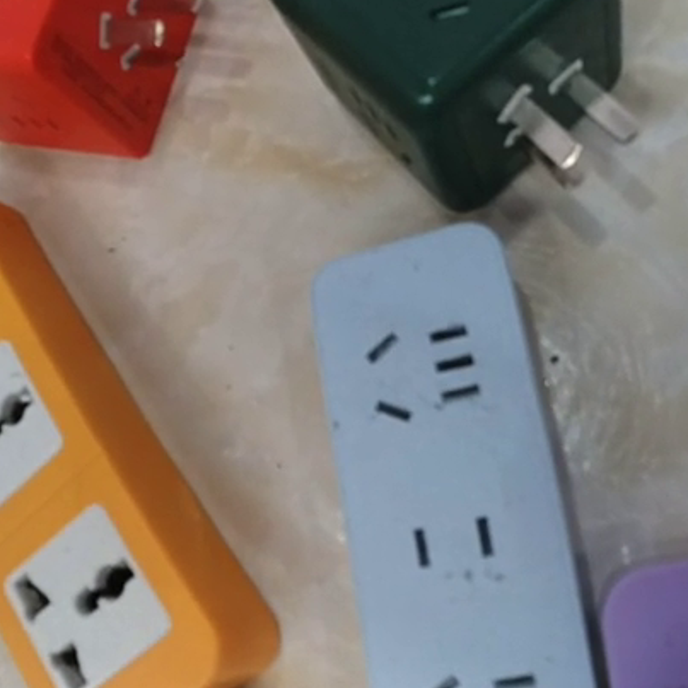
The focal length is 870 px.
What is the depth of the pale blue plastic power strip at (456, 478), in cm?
17.3
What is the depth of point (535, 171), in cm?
20.9
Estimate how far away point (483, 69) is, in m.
0.161
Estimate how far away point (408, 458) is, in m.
0.173
